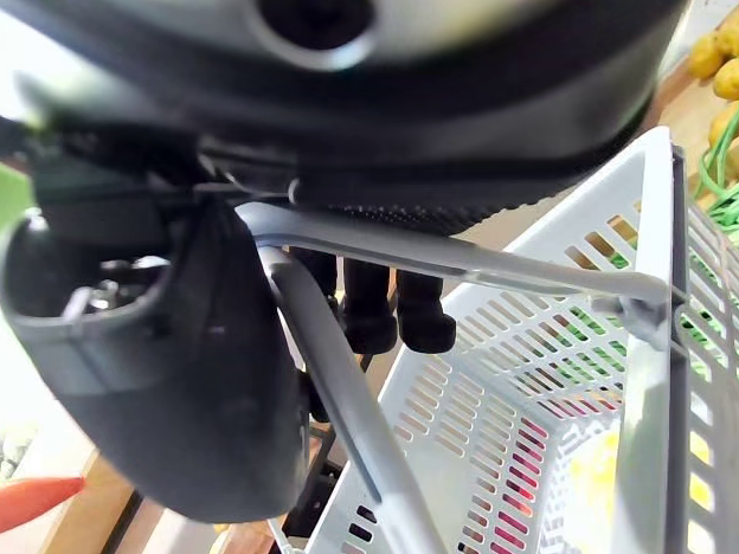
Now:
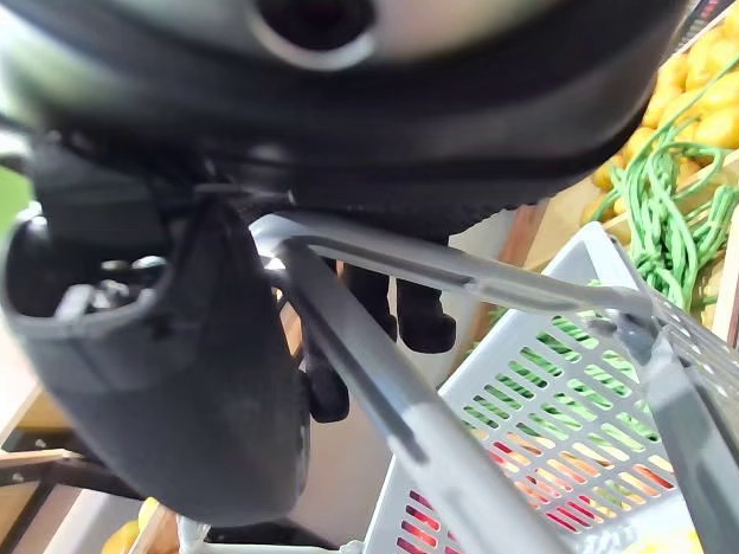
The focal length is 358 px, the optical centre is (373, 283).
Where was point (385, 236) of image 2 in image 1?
moved
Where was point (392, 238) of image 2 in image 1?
moved
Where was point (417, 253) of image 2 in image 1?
moved
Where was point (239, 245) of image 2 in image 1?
on the gripper
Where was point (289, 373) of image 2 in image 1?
on the gripper
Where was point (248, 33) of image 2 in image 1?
on the gripper
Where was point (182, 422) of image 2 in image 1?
on the gripper
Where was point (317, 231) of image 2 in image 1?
moved
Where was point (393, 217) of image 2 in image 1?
on the gripper
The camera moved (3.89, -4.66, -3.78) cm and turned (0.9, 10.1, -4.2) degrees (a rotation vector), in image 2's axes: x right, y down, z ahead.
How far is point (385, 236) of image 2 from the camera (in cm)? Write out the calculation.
In image 1: it moved, so can't triangulate
Depth by eye ≈ 8.5 cm
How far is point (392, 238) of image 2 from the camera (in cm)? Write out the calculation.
In image 1: it moved, so can't triangulate
Depth by eye ≈ 8.6 cm
